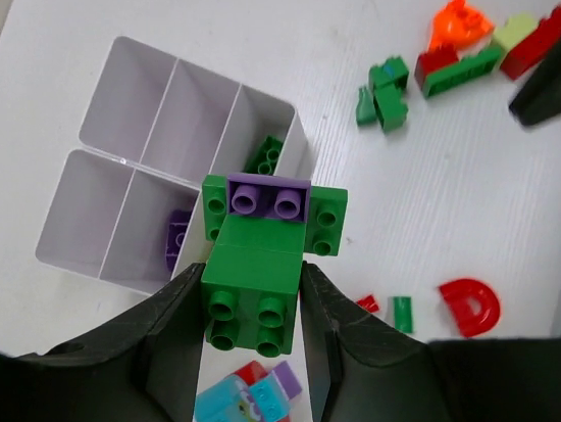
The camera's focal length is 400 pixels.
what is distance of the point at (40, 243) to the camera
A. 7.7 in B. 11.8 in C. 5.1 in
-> B
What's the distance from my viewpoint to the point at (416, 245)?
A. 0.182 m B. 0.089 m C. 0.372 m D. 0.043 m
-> C
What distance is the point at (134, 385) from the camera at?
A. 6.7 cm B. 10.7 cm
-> A
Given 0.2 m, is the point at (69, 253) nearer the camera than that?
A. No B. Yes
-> A
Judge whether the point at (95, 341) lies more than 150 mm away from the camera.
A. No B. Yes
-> A
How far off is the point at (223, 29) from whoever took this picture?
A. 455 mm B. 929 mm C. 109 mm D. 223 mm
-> A
